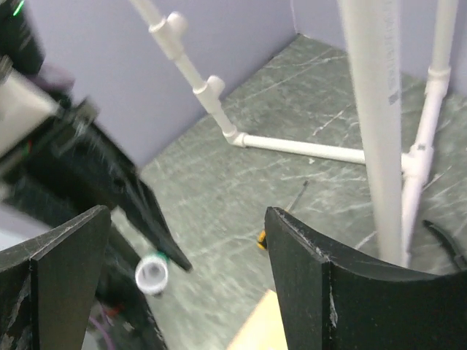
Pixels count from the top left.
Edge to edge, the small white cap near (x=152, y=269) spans 2.0 cm.
